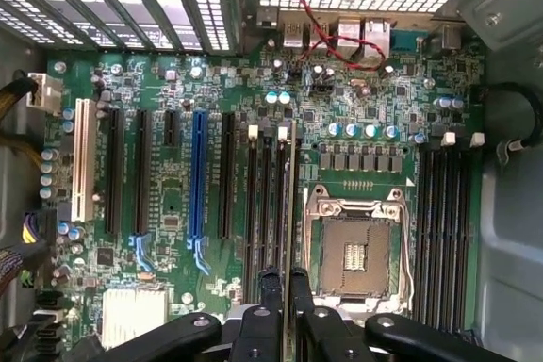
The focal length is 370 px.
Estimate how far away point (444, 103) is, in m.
0.262
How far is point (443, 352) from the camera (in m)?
0.087
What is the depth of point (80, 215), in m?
0.255
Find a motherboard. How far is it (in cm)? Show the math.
Location: (196, 173)
Edge pixels: (43, 200), (479, 176)
Size in pixels = √((479 - 43)² + (200 - 176)²) = 437 px
Actual size ≈ 32.0 cm
Depth = focal length · actual size / size in pixels = 370 · 32.0 / 437 = 27.1 cm
